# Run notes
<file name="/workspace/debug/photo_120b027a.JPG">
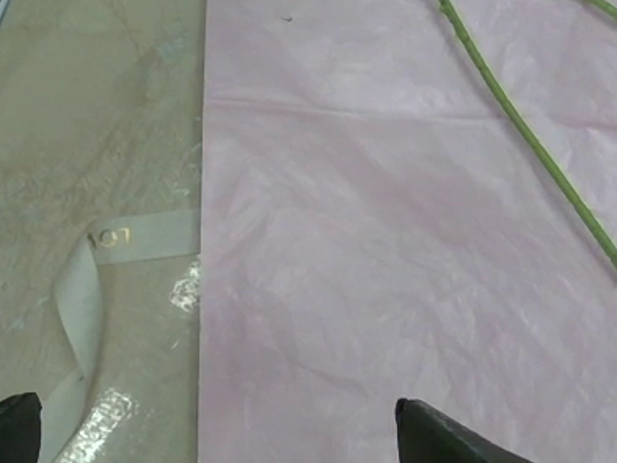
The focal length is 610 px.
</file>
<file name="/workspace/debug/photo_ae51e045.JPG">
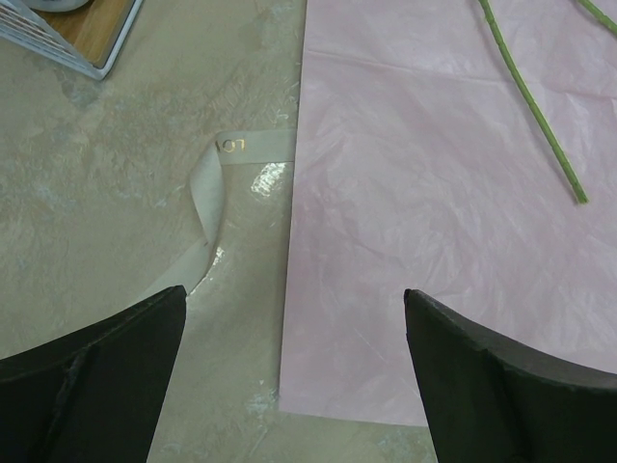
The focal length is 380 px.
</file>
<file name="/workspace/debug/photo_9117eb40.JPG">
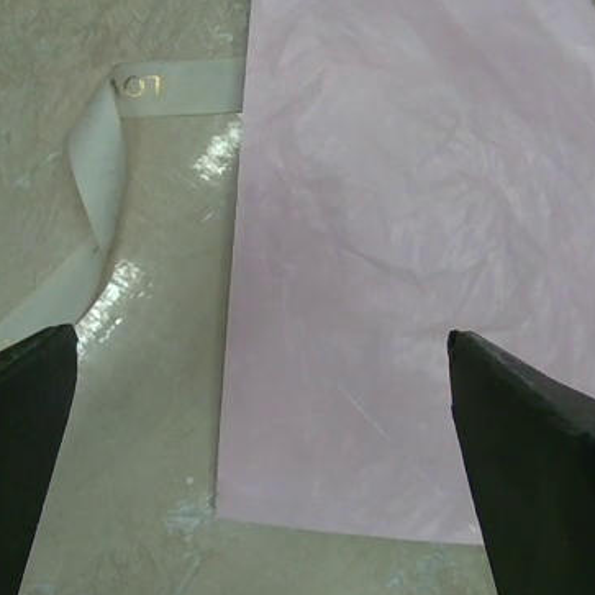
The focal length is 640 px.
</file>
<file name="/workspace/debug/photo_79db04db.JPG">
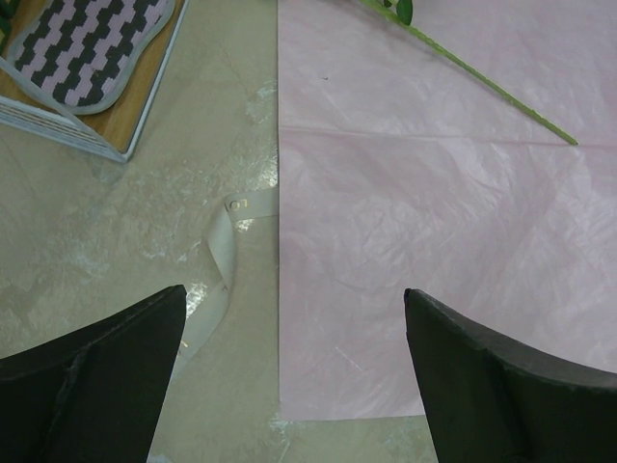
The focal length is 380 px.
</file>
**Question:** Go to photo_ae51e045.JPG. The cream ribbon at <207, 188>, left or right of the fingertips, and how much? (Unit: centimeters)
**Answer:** left 6.6 cm

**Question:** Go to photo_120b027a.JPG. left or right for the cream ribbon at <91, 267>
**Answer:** left

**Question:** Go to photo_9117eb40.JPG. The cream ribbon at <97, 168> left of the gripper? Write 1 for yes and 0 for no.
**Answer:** 1

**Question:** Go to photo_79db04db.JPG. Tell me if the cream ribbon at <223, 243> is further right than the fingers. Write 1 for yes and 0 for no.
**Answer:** 0

